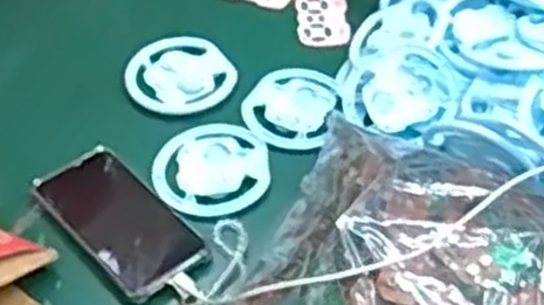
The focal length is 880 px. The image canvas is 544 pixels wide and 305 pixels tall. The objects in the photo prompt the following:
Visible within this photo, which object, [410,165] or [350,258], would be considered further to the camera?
[410,165]

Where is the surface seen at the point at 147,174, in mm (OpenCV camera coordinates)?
(-109, 20, 824)

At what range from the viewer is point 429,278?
61.7 centimetres

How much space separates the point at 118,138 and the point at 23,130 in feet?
0.29

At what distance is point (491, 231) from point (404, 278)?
7.8 centimetres

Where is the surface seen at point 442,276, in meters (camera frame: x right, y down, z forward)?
(0.122, 0.089, 0.627)

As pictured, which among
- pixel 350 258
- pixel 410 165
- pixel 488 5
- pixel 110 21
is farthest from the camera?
pixel 110 21

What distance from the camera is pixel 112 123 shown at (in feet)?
2.86

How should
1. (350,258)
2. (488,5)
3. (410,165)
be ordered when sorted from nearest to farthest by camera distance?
(350,258) → (410,165) → (488,5)

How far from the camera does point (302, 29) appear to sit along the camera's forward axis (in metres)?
0.97

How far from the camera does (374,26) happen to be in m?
0.90

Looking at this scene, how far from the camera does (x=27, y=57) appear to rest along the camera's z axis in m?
0.95

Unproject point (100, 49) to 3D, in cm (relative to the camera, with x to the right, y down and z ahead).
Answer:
(-17.5, -10.7, 94.9)

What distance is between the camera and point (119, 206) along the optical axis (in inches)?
50.78

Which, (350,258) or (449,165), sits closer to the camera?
(350,258)

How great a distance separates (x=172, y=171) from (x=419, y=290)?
0.30 metres

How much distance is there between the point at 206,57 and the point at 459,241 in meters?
0.39

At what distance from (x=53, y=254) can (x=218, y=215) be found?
13.7 centimetres

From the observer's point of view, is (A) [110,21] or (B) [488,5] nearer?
(B) [488,5]

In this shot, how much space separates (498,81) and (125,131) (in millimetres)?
353

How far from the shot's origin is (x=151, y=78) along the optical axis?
0.91 metres

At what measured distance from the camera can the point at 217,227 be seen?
0.78 m

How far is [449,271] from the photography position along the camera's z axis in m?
0.62
